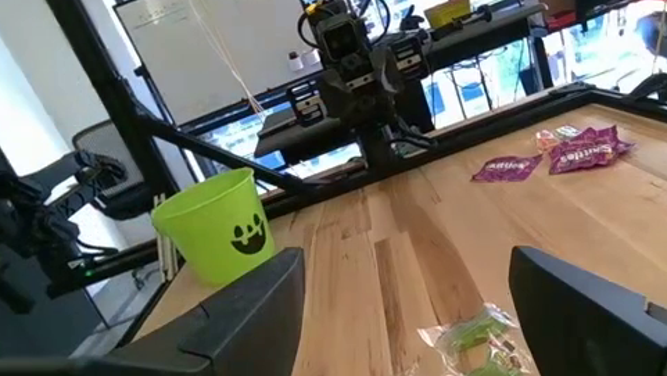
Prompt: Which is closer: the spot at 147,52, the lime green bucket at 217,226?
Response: The lime green bucket at 217,226 is closer.

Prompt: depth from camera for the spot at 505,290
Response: 0.37 m, roughly.

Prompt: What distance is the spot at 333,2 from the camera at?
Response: I'd estimate 0.61 m.

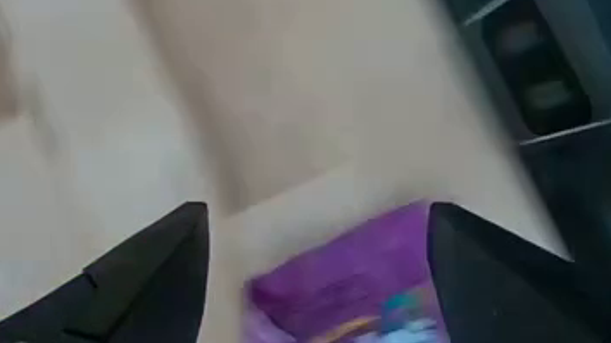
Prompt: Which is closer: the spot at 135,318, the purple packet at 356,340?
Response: The spot at 135,318 is closer.

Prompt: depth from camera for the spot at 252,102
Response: 0.18 m, roughly.

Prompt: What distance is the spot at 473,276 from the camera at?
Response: I'd estimate 0.09 m.

